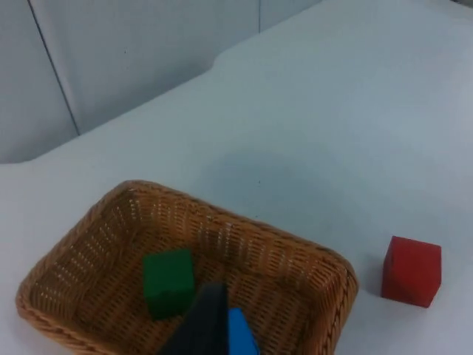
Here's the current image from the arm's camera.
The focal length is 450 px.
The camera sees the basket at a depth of 47.8 cm.
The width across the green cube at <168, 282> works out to 5.0 cm.
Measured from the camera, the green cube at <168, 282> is 44.3 cm away.
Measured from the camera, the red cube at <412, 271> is 45.8 cm away.
